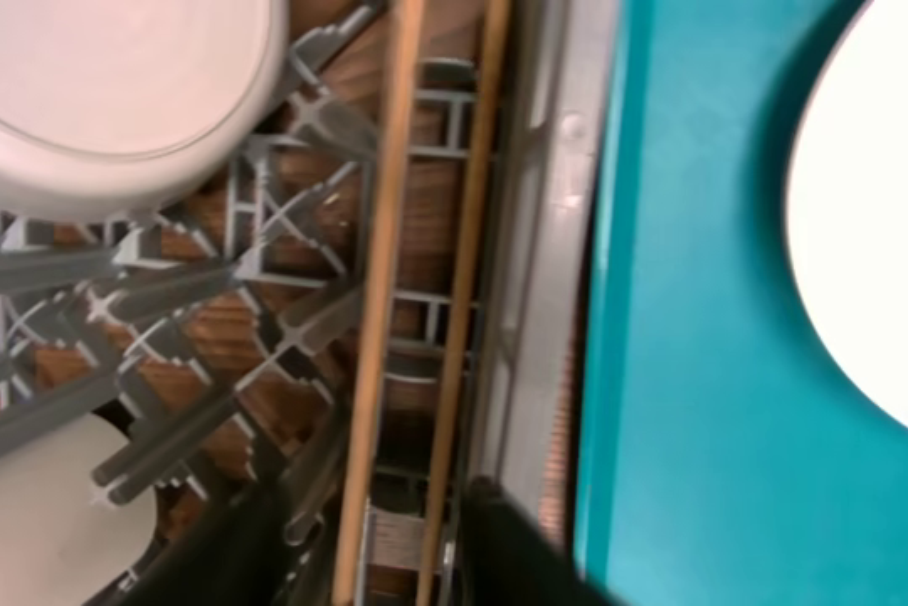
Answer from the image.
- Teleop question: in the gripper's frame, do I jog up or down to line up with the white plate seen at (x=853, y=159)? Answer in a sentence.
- In gripper coordinates, the vertical direction toward the white plate seen at (x=853, y=159) is up.
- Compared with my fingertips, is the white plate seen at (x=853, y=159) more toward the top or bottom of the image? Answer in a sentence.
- The white plate seen at (x=853, y=159) is closer to the top edge than the fingertips.
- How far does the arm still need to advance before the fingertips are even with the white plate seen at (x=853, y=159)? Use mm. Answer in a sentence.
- The fingertips would draw level with the white plate seen at (x=853, y=159) after a forward move of 107 millimetres.
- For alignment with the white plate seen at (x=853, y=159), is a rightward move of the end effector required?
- Yes
